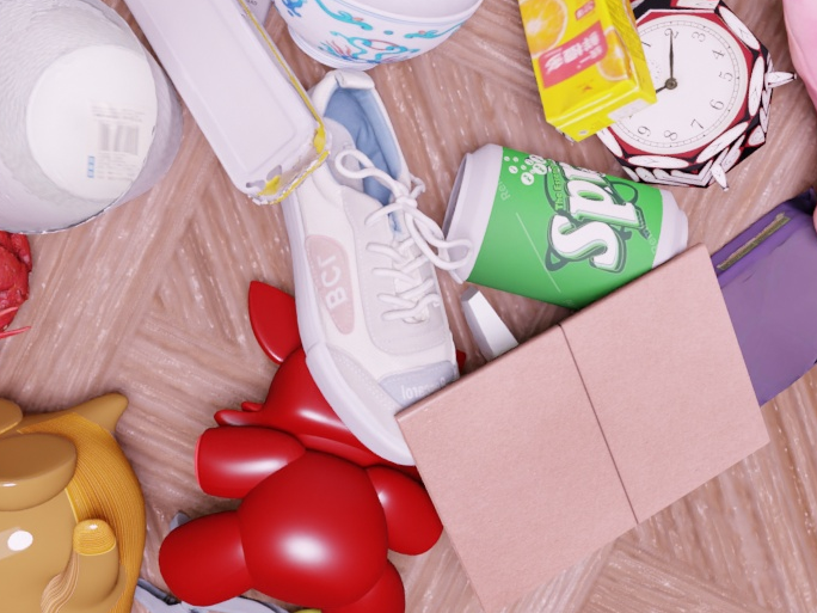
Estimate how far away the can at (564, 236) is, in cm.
68.6
